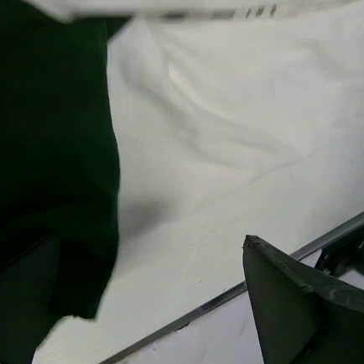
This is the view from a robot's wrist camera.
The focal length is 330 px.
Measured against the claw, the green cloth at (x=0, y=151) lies left.
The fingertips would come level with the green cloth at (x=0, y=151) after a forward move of 1.5cm.
